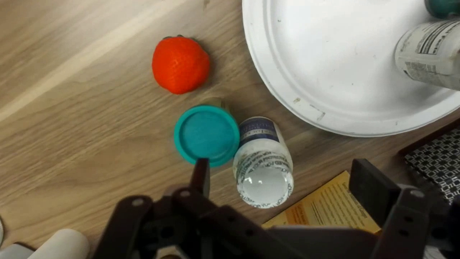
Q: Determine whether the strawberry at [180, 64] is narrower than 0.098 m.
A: Yes
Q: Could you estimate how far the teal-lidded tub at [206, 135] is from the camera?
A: About 20.6 cm
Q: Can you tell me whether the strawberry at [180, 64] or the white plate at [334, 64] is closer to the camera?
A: The strawberry
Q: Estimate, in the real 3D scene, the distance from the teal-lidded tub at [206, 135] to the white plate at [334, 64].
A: About 12.8 cm
